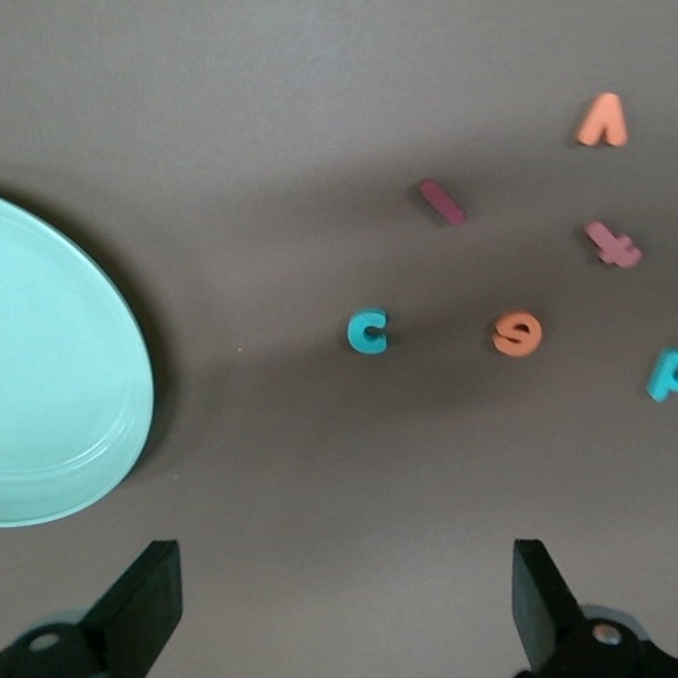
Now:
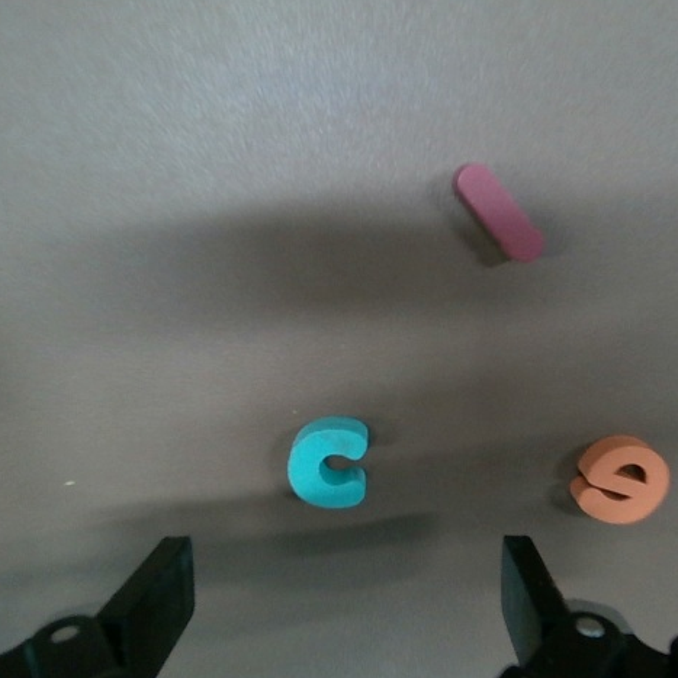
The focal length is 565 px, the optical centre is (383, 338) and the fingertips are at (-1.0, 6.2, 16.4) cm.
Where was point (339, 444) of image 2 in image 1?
[372, 321]
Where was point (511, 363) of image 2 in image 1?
[455, 275]
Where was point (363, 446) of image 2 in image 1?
[384, 321]
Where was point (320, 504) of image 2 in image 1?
[363, 351]
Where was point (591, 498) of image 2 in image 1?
[502, 343]
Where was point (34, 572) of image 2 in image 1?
[226, 395]
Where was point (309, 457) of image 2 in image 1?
[358, 327]
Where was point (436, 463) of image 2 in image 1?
[421, 329]
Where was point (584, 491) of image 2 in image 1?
[498, 339]
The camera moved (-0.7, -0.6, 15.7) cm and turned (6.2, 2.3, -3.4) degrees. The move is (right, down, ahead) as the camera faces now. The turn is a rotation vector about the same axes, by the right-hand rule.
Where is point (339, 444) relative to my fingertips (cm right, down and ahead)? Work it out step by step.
Match in image 1: (372, 321)
Lens distortion: small
Without the rotation = (372, 321) rotated by (-6.2, -2.3, 3.4) degrees = (348, 381)
Parallax in y = 381 - 444 = -63 px
Pixels from centre = 381 - 338 = 43 px
Depth = (focal length * move down - pixels from centre * move ahead) / parallax = (565 * (-0.6) - 43 * 15.7) / (-63) = (-339 - 675.1) / (-63) = -1014.1 / (-63) = 16.1 cm
Right of the camera = (x - centre x) * depth / focal length = (339 - 383) * 16.1 / 565 = -1.3 cm
Down from the camera = (y - centre y) * depth / focal length = (444 - 338) * 16.1 / 565 = 3.0 cm
Offset = (right, down, depth) - fingertips = (-1.3, 3.0, 16.1) - (-1.0, 6.2, 16.4) = (-0.3, -3.2, -0.3) cm
Between the fingers? no
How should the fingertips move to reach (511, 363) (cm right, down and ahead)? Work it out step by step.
Match in image 1: (455, 275)
Lens distortion: small
Without the rotation = (455, 275) rotated by (-6.2, -2.3, 3.4) degrees = (433, 340)
Parallax in x = 433 - 511 = -78 px
Pixels from centre = 433 - 383 = 50 px
Depth = (focal length * move right - pixels from centre * move ahead) / parallax = (565 * (-0.7) - 50 * 15.7) / (-78) = (-395.5 - 785) / (-78) = -1180.5 / (-78) = 15.1 cm
Right of the camera = (x - centre x) * depth / focal length = (511 - 383) * 15.1 / 565 = 3.4 cm
Down from the camera = (y - centre y) * depth / focal length = (363 - 338) * 15.1 / 565 = 0.7 cm
Offset = (right, down, depth) - fingertips = (3.4, 0.7, 15.1) - (-1.0, 6.2, 16.4) = (4.4, -5.5, -1.3) cm
Between the fingers? no
